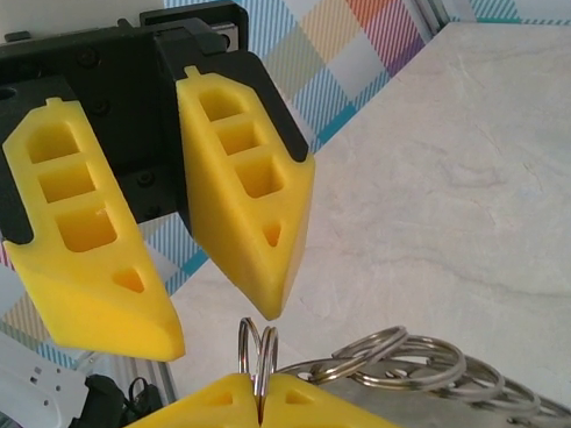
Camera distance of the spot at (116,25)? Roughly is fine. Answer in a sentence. The depth is 138 mm.
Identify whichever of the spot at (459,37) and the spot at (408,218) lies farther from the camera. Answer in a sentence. My answer is the spot at (459,37).
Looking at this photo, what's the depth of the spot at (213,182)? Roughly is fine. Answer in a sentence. It's roughly 116 mm from the lens.
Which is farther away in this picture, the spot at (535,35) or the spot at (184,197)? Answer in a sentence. The spot at (535,35) sits farther back.
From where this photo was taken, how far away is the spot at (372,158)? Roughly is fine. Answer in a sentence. The depth is 679 mm.
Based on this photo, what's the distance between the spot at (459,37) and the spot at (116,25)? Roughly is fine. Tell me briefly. Best guess: 726 mm.
